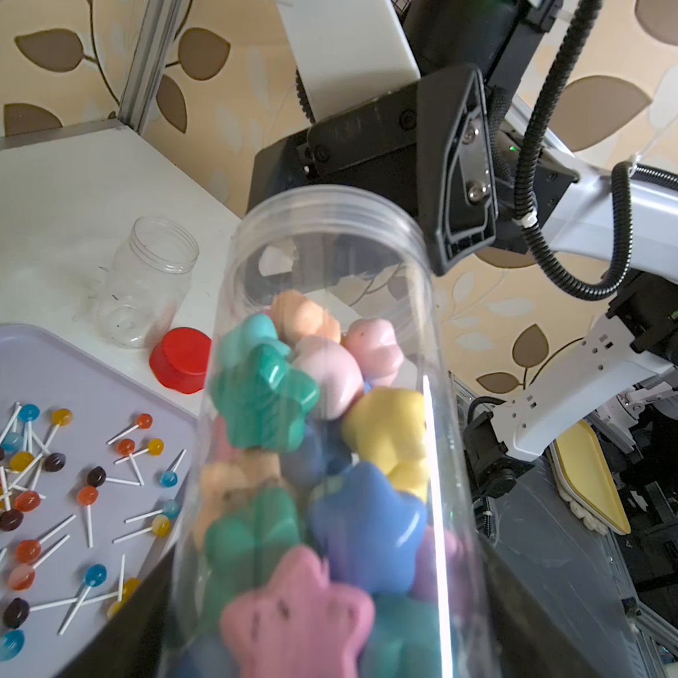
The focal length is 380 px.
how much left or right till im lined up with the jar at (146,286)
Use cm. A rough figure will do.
18 centimetres left
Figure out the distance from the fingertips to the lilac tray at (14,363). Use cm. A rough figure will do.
38 centimetres
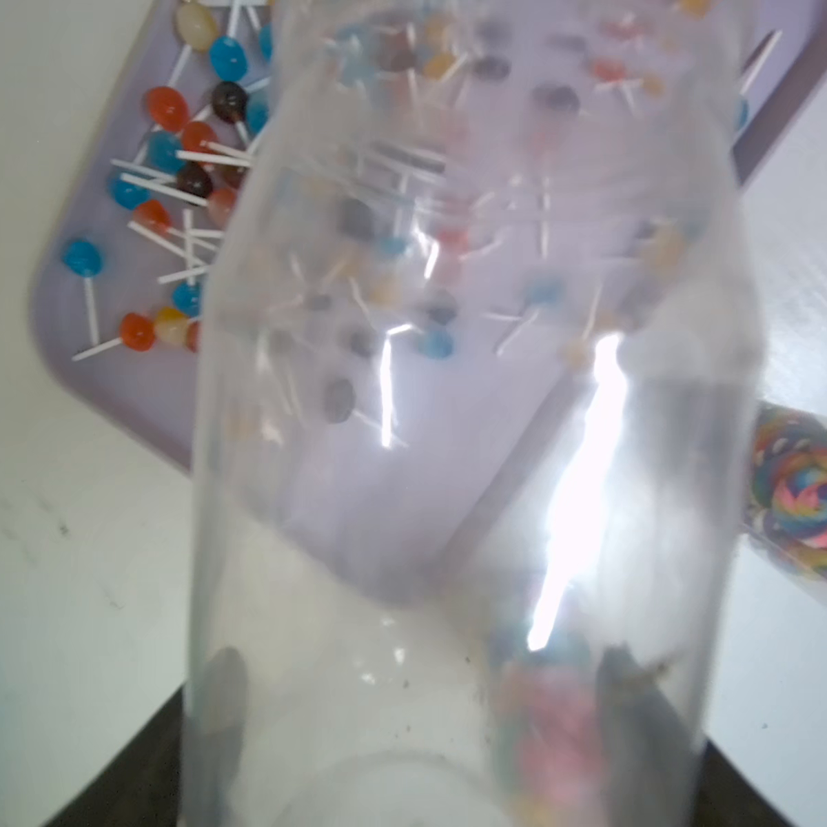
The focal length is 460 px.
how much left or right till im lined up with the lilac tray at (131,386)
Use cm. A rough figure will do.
14 centimetres left
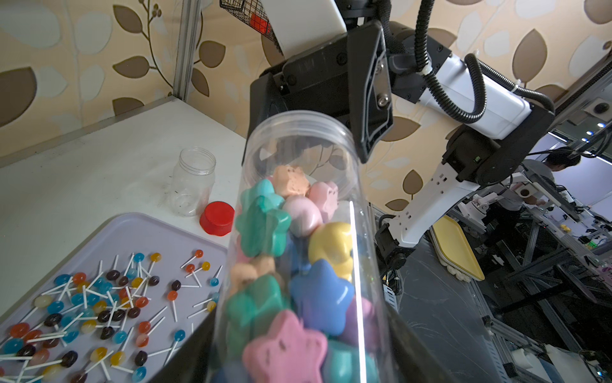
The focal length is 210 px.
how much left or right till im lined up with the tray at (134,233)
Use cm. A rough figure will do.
30 centimetres left
